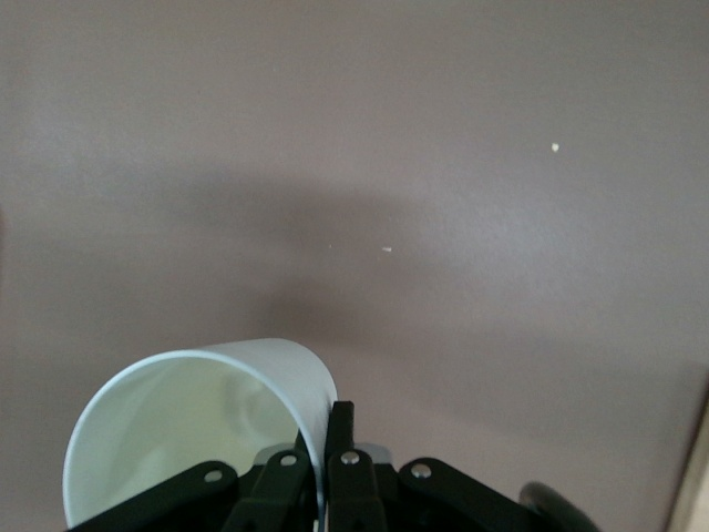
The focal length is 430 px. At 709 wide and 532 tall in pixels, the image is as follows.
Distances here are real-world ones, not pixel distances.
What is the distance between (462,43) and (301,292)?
19.5 centimetres

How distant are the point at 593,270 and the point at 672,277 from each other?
0.164 feet

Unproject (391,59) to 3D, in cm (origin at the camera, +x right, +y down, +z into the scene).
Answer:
(2.3, -13.7, 28.1)

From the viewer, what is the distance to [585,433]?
28.9 cm

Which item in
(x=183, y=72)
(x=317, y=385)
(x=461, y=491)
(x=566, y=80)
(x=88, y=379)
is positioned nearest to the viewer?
(x=461, y=491)

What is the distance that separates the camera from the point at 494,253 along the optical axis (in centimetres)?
28.5

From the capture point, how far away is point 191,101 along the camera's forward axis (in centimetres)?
29.6

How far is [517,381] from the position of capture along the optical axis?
290mm

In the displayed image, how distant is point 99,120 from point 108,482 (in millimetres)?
263

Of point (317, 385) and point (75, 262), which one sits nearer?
point (317, 385)

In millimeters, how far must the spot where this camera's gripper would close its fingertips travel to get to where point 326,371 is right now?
37

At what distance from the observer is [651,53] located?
264mm

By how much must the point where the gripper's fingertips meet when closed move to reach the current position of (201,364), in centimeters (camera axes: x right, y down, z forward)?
(-5.5, -1.9, 1.7)

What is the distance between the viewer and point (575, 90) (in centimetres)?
27.1

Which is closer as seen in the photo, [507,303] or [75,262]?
[507,303]

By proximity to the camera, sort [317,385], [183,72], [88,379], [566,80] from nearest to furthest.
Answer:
[317,385] < [566,80] < [183,72] < [88,379]

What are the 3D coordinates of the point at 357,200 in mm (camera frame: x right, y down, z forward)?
(0, -46, 291)

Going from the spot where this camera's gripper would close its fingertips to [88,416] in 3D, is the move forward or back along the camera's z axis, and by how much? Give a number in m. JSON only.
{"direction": "back", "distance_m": 0.039}

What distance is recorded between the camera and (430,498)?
0.327ft

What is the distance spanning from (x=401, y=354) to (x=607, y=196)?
17.0cm

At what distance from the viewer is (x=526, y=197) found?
280mm

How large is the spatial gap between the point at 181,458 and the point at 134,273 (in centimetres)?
18.5

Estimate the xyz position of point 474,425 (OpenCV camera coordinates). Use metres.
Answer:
(0.081, 0.109, 0.296)

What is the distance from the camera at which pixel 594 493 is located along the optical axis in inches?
11.48

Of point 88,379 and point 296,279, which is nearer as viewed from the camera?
point 296,279

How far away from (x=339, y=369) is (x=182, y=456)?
0.145m

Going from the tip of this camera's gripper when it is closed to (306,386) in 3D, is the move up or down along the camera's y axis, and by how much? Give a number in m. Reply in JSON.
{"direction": "up", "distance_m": 0.020}
